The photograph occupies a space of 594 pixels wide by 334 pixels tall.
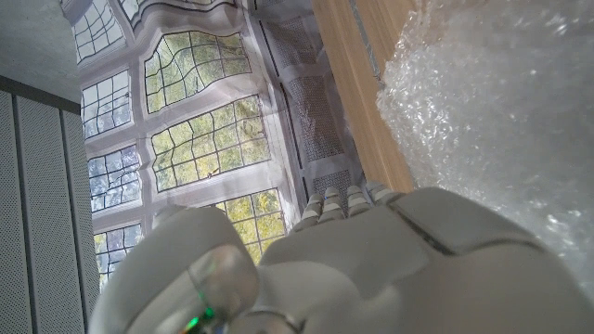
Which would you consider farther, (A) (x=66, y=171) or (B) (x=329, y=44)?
(A) (x=66, y=171)

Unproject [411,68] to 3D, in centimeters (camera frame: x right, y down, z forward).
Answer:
(8.9, -7.1, 15.3)

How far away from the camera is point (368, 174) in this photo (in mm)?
493

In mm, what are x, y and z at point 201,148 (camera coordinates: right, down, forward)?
(-240, -57, 548)

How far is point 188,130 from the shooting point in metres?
0.57

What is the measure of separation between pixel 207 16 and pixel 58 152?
1.34 m

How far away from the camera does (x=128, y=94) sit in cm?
63.7

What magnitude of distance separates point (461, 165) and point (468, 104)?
38mm

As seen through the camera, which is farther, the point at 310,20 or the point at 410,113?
the point at 310,20

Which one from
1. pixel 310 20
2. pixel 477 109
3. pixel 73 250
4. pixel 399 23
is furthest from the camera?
pixel 73 250

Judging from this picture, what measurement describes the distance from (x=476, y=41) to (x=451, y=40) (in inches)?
0.59

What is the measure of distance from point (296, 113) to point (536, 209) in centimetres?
46.0

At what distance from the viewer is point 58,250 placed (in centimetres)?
114.1

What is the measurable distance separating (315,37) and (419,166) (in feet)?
1.79

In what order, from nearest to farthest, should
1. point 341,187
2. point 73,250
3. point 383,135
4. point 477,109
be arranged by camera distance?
point 477,109, point 383,135, point 341,187, point 73,250

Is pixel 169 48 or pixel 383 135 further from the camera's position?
pixel 169 48

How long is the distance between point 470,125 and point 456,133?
1.1cm

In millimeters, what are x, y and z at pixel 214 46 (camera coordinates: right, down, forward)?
(-212, -315, 564)

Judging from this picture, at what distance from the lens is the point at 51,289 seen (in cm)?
108.3

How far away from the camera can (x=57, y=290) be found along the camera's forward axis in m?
1.10

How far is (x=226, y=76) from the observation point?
53.5 cm

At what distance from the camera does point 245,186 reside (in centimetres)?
51.8

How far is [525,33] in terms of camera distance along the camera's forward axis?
0.09m
